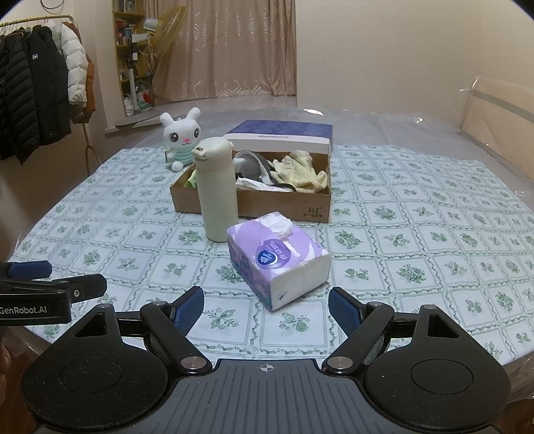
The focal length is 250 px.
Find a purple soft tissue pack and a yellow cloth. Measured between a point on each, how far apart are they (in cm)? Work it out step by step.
Purple soft tissue pack: pixel (275, 256), depth ~ 31.5 cm
Yellow cloth: pixel (295, 171), depth ~ 55.1 cm
Offset in the image plane ~ 17.6 cm
Depth offset = 55.1 - 31.5 = 23.6 cm
Distance = sqrt(offset in the image plane**2 + depth offset**2) = sqrt(17.6**2 + 23.6**2) = 29.4 cm
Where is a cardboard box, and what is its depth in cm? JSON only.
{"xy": [299, 207], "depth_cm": 47.5}
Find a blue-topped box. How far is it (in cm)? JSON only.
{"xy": [271, 136], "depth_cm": 76.2}
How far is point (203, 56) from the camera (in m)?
1.824
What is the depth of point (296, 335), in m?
0.298
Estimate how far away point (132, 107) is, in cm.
169.2
